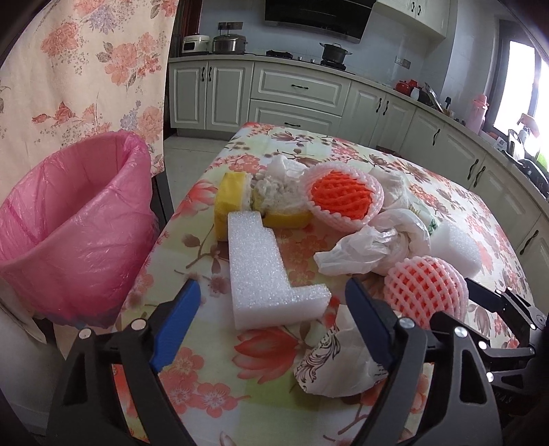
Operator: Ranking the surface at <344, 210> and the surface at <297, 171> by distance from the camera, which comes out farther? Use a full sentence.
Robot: As for the surface at <344, 210> and the surface at <297, 171>, the farther away is the surface at <297, 171>.
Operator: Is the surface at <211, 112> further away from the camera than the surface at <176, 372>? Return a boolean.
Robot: true
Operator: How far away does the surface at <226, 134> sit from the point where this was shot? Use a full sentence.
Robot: In camera coordinates, the surface at <226, 134> has a depth of 1703 mm.
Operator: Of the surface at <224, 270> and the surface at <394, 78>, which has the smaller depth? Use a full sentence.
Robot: Looking at the surface at <224, 270> and the surface at <394, 78>, what sits nearer the lens is the surface at <224, 270>.
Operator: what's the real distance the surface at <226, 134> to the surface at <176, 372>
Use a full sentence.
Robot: The distance from the surface at <226, 134> to the surface at <176, 372> is 1858 mm.
